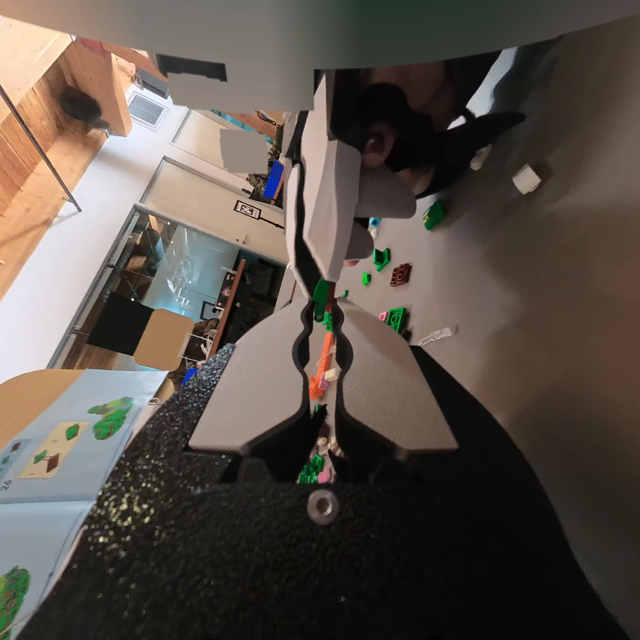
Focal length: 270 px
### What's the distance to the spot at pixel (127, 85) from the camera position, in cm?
403 cm

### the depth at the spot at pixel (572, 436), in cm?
9 cm

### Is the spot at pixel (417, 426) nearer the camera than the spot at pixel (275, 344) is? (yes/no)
yes

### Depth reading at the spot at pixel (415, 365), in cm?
9 cm

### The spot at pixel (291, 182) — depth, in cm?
17 cm

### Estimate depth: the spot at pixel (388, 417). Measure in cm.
7 cm

